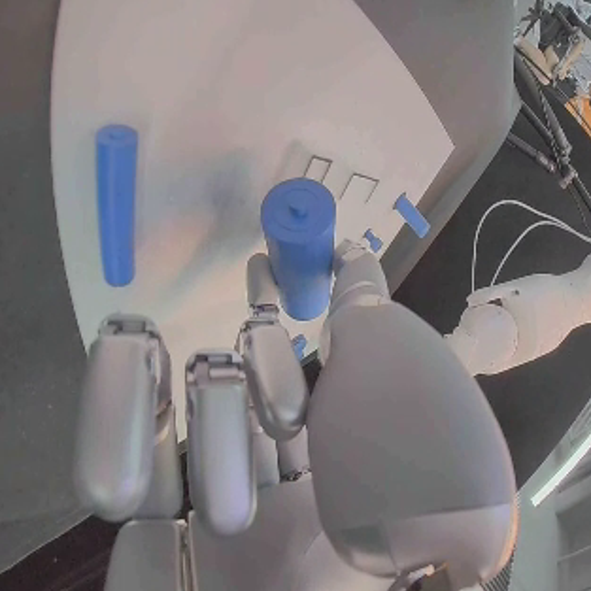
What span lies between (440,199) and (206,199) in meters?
0.447

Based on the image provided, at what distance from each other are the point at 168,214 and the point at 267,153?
0.053 meters

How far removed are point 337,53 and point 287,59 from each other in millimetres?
29

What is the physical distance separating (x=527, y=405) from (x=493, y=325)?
696 millimetres

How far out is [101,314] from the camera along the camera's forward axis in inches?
4.35

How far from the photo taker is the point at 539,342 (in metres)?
0.265

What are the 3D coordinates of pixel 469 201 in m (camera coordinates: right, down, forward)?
(0.491, -0.230, 0.606)

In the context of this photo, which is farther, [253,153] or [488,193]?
[488,193]

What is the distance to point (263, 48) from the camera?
0.085 meters

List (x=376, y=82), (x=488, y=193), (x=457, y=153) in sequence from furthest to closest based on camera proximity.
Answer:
(x=488, y=193) > (x=457, y=153) > (x=376, y=82)

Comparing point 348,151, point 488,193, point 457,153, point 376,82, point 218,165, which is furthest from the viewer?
point 488,193

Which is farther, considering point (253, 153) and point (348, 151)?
point (348, 151)

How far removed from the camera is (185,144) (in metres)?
0.093

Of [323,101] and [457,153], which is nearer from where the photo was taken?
[323,101]

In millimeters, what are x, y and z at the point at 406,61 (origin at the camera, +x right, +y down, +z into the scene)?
(70, -127, 133)

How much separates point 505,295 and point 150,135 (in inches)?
17.30

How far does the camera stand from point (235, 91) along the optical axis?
0.092m

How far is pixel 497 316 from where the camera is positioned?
28.4cm

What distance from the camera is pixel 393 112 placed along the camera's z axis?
0.161 meters

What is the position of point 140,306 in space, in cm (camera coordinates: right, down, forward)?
(-8.7, 0.3, 12.8)

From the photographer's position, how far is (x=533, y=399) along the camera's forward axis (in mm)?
608

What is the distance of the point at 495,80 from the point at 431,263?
527 mm

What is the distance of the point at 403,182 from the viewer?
0.815 ft
